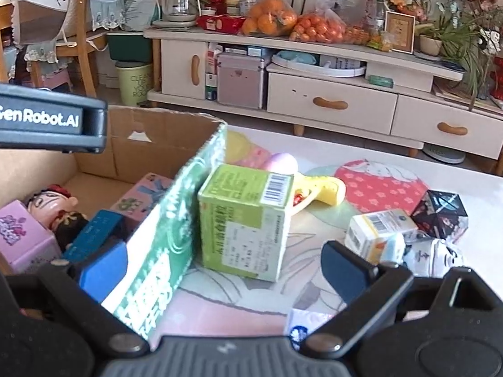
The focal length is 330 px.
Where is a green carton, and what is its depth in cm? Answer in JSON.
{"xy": [246, 220], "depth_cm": 23.8}
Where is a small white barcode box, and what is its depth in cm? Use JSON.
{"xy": [376, 233], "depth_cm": 26.8}
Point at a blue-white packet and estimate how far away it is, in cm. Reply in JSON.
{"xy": [306, 323], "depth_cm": 21.2}
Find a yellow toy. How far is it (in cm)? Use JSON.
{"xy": [322, 188], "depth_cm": 34.9}
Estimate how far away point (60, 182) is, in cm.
38.0
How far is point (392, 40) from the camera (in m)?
1.144
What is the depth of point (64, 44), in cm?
138.6
